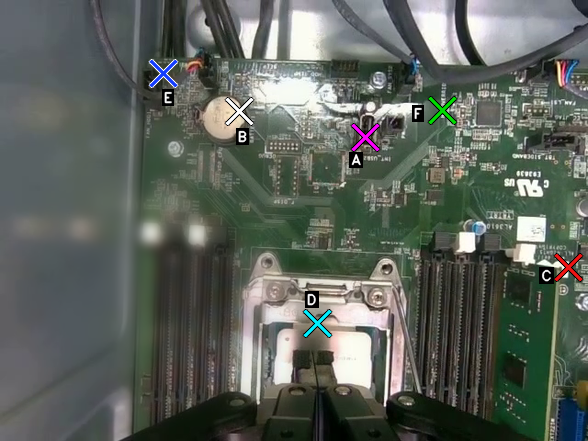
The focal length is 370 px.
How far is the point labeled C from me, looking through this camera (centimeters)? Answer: Depth: 16.7 cm.
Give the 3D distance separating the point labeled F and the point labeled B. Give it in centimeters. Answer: That's roughly 9.4 cm.
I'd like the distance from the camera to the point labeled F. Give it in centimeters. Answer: 16.9 cm or so.
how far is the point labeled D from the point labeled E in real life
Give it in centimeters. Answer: Somewhere around 13.9 cm.
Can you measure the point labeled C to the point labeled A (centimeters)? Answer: About 11.3 cm apart.
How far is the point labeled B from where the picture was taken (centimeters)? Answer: It's roughly 16.6 cm from the lens.
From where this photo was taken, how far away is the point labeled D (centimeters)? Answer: About 16.5 cm.
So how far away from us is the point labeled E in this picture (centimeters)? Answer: Looks like 17.4 cm.
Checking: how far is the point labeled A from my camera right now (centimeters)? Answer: The camera is 15.9 cm from the point labeled A.
